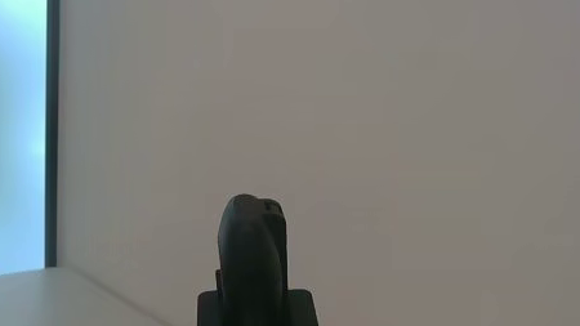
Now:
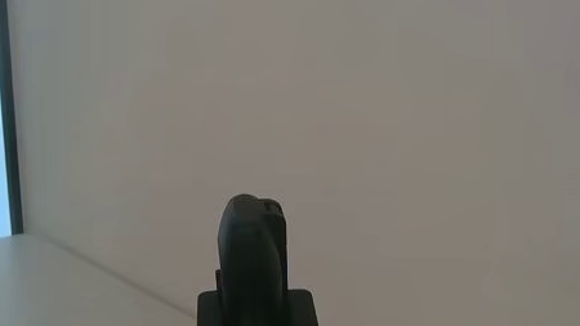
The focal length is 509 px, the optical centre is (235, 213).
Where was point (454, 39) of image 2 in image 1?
[507, 110]
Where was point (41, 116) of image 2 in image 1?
[84, 154]
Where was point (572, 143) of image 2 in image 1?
out of view
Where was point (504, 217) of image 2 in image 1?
[554, 286]
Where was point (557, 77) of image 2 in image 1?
out of view
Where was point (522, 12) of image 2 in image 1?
[577, 89]
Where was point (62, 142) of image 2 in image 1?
[102, 180]
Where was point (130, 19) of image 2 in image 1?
[180, 69]
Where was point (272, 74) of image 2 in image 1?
[320, 130]
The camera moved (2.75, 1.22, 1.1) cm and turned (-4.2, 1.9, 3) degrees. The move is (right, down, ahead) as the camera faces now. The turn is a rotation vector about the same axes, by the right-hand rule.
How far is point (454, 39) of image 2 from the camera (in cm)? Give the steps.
Same point in image 1: (507, 110)
Lens distortion: small
Corrected for the turn = (507, 110) rotated by (4.2, -1.9, -3) degrees = (484, 59)
Parallax in x = 484 - 454 = 30 px
Pixels from centre = 484 - 235 = 249 px
Depth = (focal length × move right - pixels from centre × move ahead) / parallax = (509 × 2.75 - 249 × 1.1) / 30 = (1399.75 - 273.9) / 30 = 1125.85 / 30 = 37.5 cm
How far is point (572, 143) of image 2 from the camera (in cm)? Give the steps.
Same point in image 1: out of view, so can't triangulate
Depth by eye ≈ 33.6 cm
